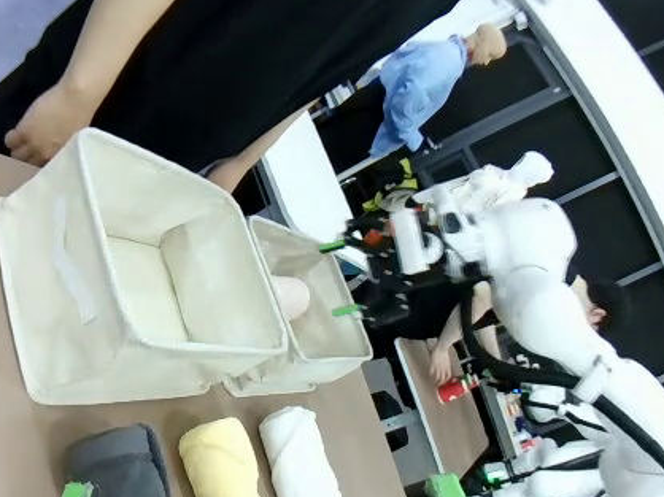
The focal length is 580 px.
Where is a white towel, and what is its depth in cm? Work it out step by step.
Pixel: (304, 477)
Edge pixels: (276, 494), (333, 475)
Span in pixels = sqrt((333 - 276)^2 + (494 - 475)^2) = 60 px
Physical span ≈ 8.1 cm
Distance from the camera = focal length * physical span / span in pixels = 580 * 8.1 / 60 = 78.3 cm
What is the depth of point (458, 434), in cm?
237.7
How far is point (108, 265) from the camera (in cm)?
44.3
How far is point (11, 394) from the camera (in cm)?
46.6
